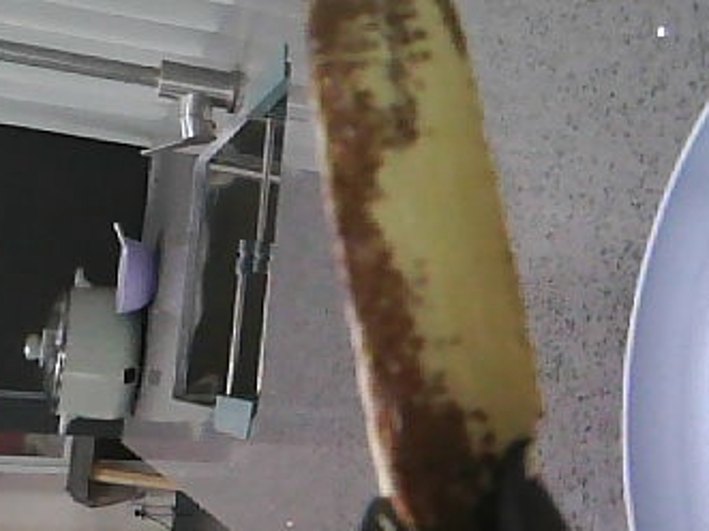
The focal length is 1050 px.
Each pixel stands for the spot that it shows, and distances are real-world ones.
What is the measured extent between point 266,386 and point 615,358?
2.081ft

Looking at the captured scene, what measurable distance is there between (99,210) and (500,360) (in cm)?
201.6

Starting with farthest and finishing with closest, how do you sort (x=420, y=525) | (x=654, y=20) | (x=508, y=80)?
(x=508, y=80)
(x=654, y=20)
(x=420, y=525)

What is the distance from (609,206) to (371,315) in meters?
0.311

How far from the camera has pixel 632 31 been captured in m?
0.400

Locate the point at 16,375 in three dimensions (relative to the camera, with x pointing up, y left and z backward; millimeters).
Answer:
(-204, 620, -2009)

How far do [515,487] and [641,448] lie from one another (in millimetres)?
219

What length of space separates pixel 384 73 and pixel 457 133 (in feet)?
0.034

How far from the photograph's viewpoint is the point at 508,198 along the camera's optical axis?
49.0cm

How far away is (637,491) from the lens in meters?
0.307

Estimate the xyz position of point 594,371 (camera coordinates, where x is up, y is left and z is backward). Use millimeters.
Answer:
(-41, -92, -396)

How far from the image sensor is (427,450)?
0.340ft

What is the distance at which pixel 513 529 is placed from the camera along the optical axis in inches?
3.88

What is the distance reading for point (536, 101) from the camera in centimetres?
47.3

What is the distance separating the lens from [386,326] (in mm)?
106

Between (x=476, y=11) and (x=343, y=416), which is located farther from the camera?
(x=343, y=416)

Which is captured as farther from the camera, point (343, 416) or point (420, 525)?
point (343, 416)

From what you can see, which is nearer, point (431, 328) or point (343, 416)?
point (431, 328)

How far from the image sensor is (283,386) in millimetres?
919

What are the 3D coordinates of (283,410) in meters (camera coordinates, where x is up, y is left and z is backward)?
(-0.124, 0.060, -0.908)

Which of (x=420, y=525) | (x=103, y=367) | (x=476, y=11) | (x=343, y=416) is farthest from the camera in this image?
(x=103, y=367)

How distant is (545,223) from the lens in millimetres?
450
